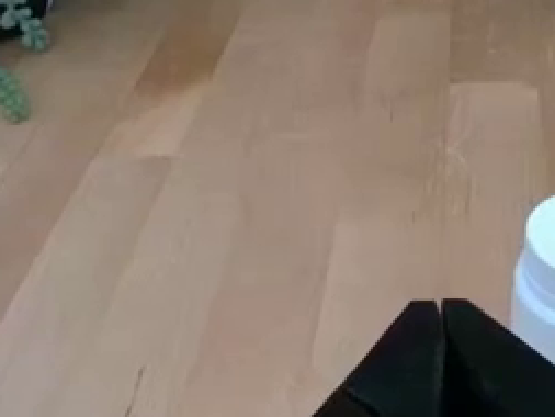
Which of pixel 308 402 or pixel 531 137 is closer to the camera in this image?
pixel 308 402

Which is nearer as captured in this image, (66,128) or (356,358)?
(356,358)

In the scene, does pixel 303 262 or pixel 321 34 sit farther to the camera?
pixel 321 34

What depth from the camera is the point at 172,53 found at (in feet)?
1.52

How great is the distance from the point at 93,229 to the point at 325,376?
0.481 ft

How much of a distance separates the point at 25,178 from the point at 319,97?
0.16 m

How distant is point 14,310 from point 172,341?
79mm

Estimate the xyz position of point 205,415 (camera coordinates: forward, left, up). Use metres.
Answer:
(0.265, 0.026, -0.076)

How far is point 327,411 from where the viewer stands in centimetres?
6.9

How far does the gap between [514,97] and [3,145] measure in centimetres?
28.6

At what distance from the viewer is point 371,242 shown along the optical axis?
0.31 meters

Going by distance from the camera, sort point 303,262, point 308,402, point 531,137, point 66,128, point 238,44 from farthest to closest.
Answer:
point 238,44 > point 66,128 > point 531,137 > point 303,262 > point 308,402

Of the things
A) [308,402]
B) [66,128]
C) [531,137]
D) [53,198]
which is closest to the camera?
[308,402]

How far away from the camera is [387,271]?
297 millimetres

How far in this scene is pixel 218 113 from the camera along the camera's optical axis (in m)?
0.40

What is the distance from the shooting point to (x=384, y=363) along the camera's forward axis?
8.0 centimetres

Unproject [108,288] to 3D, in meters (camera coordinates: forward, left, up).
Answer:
(0.322, 0.073, -0.035)

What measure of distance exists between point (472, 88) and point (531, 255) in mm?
191

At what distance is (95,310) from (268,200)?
9.2 centimetres

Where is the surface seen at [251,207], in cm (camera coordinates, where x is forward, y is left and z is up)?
(34.1, 1.2, 0.0)

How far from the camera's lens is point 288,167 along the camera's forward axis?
0.36m

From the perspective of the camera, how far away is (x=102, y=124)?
417 millimetres

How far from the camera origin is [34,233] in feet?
1.17
